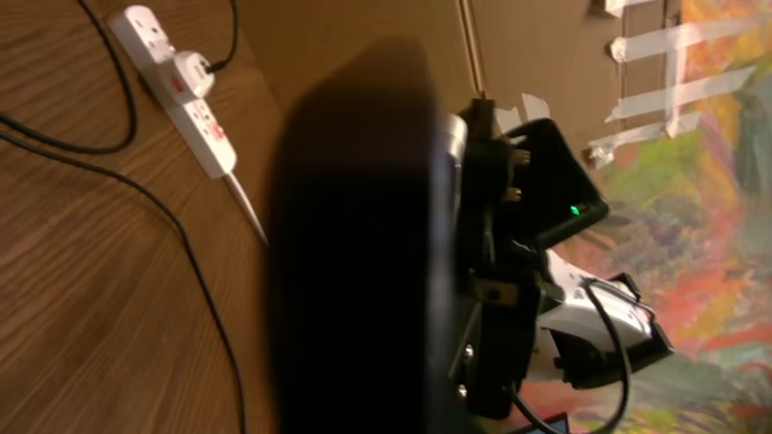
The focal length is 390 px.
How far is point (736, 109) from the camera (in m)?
0.923
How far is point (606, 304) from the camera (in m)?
0.355
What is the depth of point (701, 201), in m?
1.055
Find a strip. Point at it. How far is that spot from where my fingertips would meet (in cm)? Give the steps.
Where the fingertips would meet: at (382, 357), depth ≈ 9.5 cm
Strip: at (639, 104), depth ≈ 89.9 cm
Ahead = object depth − fingertip depth = 89.9 − 9.5 = 80.4 cm
Right of the fingertips ≈ 58.7 cm
Down from the fingertips ≈ -29.8 cm
Straight-line distance = √(ahead² + right² + down²) = √(80.4² + 58.7² + (-29.8)²) = 103.9 cm
